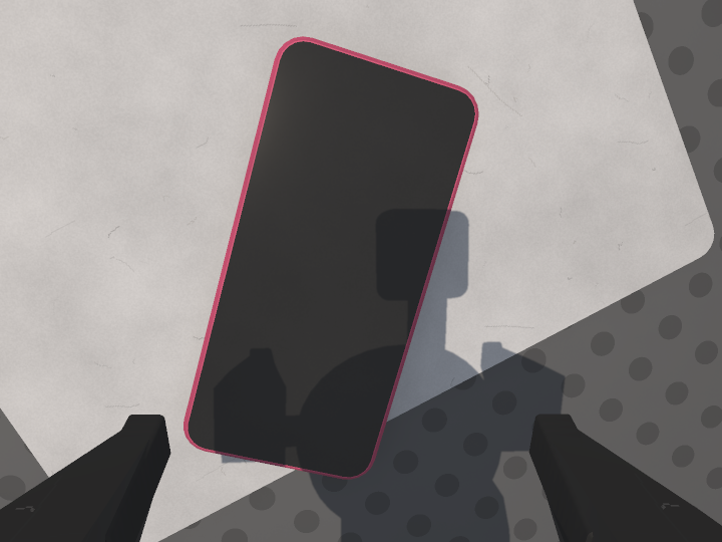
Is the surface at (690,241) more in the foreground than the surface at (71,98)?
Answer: Nope
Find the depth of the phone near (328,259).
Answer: About 8.3 inches
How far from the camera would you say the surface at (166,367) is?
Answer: About 8.7 inches
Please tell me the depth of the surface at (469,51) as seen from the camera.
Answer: About 8.4 inches
